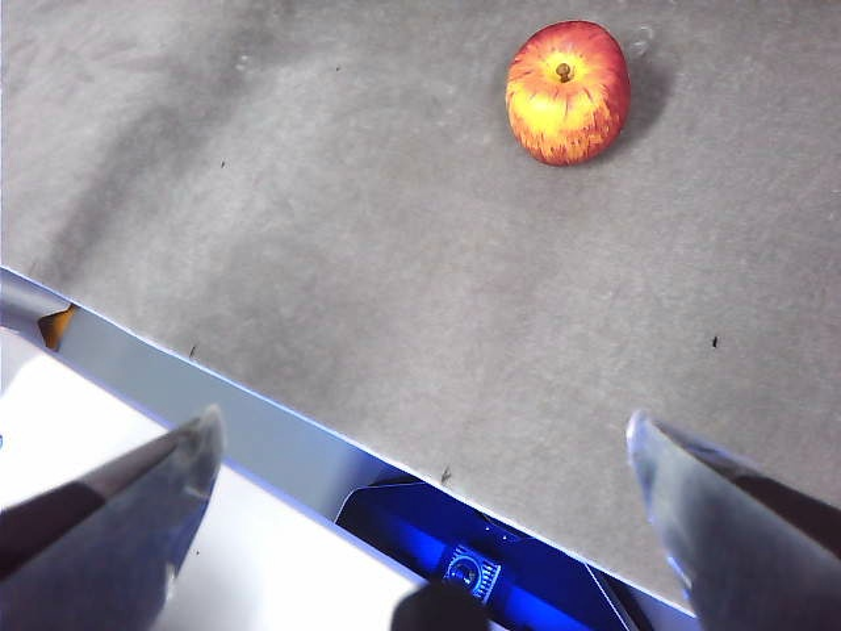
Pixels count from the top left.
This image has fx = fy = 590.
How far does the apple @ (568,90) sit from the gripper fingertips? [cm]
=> 24.3 centimetres.
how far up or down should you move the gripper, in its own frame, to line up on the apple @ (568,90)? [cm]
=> Up 6.9 centimetres.
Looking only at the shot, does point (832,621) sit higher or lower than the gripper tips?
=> Lower.
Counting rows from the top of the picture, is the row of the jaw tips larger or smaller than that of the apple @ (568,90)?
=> Larger.
